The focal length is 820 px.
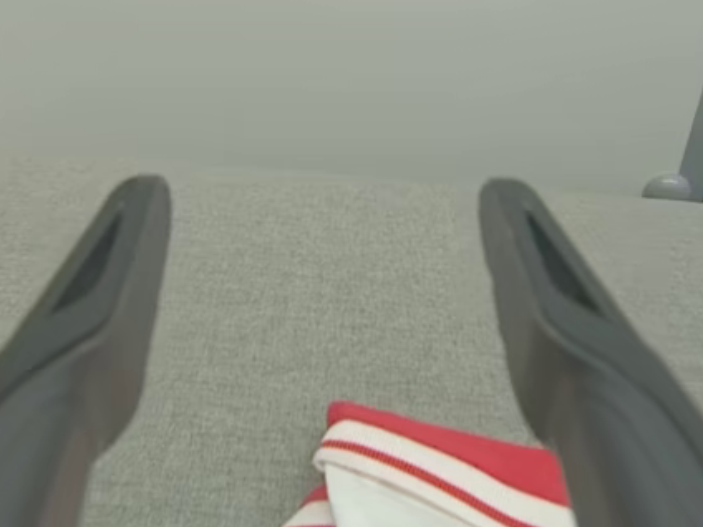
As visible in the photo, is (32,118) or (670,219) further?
(32,118)

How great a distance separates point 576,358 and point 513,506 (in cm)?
16.0

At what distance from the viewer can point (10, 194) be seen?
15.03 inches

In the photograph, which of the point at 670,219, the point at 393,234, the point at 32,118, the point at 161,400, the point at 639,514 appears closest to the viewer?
the point at 639,514

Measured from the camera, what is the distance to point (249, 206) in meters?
0.381

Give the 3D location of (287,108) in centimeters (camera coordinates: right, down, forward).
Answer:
(-5.4, -13.5, 69.9)

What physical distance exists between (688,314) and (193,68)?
488 mm

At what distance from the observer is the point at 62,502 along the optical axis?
2.92 inches

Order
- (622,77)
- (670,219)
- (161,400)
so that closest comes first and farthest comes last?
(161,400)
(670,219)
(622,77)

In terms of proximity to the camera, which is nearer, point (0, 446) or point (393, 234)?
point (0, 446)

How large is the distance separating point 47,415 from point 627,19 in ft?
2.102

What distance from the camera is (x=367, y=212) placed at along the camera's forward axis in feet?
1.261

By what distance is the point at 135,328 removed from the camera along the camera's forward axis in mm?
89

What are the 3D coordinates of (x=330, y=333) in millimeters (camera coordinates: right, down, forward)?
(-7, 25, 299)

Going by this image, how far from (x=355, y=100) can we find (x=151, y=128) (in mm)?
188

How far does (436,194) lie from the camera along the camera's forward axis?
407 mm

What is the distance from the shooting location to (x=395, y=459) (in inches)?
9.07

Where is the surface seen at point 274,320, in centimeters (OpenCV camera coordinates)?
(-2.8, 2.1, 30.3)

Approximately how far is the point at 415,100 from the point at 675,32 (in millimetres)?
217

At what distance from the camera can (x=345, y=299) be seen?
12.52 inches

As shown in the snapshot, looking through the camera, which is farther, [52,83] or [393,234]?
[52,83]

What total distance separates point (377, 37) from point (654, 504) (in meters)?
0.622

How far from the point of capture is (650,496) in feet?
0.221
